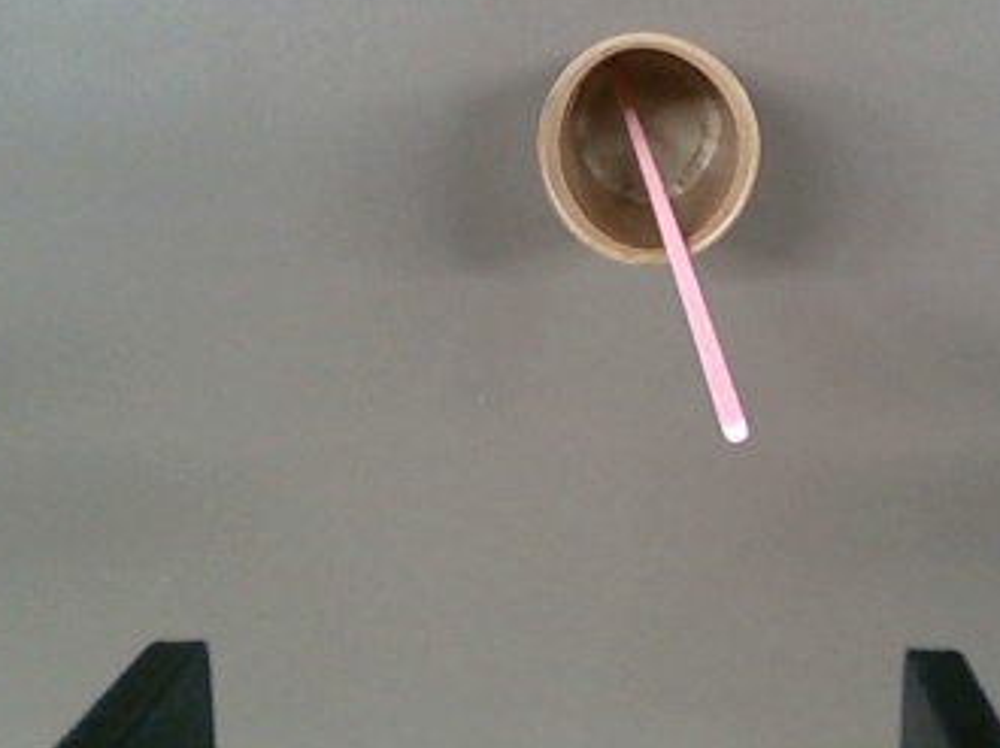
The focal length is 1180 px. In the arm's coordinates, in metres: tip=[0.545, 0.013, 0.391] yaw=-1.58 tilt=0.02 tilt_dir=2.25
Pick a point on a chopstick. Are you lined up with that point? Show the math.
Chopstick: at (689, 292)
Going straight down, the gripper lands at: (628, 267)
Error right in the picture ≈ 0.024 m
Error up in the picture ≈ 0.015 m (measured in the arm's xy plane; from this camera angle, the point appears below the landing spot)
Picture right, in the arm's axes = (cos(yaw), sin(yaw)) = (cos(-1.58), sin(-1.58)) = (-0.009, -1.000)
Picture up, in the arm's axes = (-sin(yaw), cos(yaw)) = (1.000, -0.009)
Move = error right × picture right + error up × picture up = 0.024 × (-0.009, -1.000) + 0.015 × (1.000, -0.009) = (0.015, -0.024) m
Goal = tip + move = (0.545, 0.013) + (0.015, -0.024) = (0.560, -0.011) m
Length of the move = √(0.015² + (-0.024)²) = 0.028 m
Lined up (within 0.02 m)? 0.028 ≥ 0.02, so no
